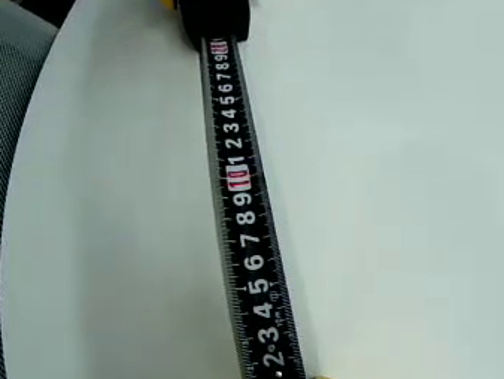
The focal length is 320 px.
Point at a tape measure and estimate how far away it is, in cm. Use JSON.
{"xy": [260, 303], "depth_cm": 12.3}
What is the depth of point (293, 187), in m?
0.15
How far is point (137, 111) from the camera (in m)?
0.17
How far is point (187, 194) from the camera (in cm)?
15.4
